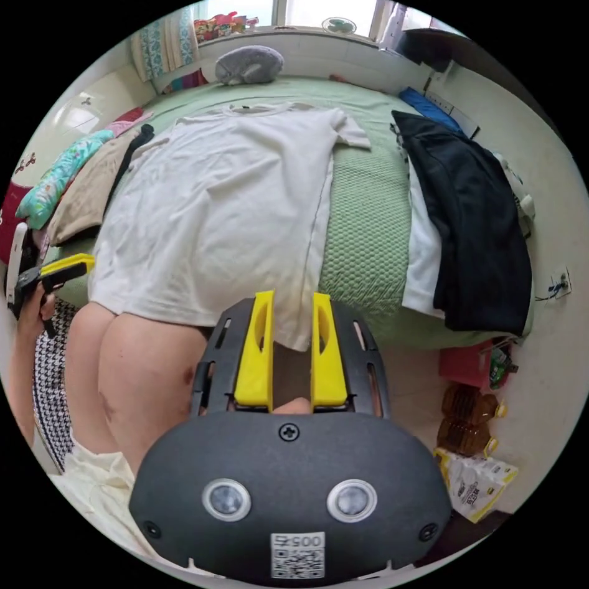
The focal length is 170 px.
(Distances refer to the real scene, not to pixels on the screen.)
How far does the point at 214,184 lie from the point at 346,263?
241mm

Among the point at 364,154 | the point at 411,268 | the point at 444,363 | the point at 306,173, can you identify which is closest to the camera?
the point at 411,268

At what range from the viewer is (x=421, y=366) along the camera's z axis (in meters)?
0.697

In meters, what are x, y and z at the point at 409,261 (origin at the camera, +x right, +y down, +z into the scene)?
(0.159, -0.046, 0.208)

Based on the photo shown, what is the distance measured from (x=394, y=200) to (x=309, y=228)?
171mm

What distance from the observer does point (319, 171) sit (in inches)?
9.57

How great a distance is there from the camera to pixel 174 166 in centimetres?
26.8

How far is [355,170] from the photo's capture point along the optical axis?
10.15 inches

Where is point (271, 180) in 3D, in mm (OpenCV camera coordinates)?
(-37, -179, 239)

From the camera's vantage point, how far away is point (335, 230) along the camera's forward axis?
0.721 ft

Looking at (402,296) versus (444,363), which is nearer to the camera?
(402,296)

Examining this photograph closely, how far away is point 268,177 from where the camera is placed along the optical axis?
0.241 meters

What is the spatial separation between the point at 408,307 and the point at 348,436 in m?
0.232

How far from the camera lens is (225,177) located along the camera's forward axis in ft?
0.793

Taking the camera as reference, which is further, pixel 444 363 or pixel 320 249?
pixel 444 363

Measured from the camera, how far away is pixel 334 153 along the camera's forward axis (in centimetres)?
26.8

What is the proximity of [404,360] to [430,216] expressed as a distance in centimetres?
75.5

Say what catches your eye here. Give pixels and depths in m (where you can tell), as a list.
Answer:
- bed [362, 215]: 0.231 m
- window [307, 10]
- white short sleeve [232, 197]: 0.233 m
- black garment [474, 215]
